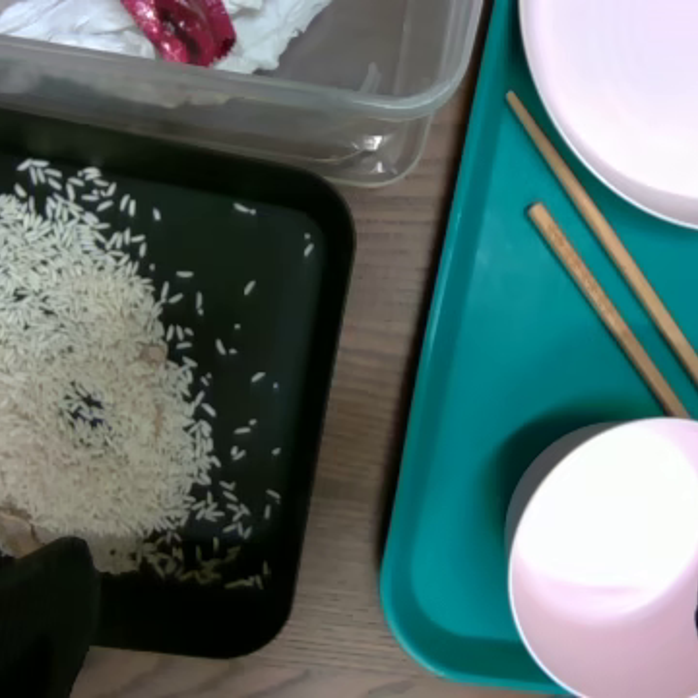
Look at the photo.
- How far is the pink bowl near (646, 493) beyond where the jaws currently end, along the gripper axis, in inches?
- 6.3 inches
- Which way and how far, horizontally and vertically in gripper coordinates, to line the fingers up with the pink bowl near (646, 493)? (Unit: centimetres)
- 11.4 centimetres right; 11.4 centimetres down
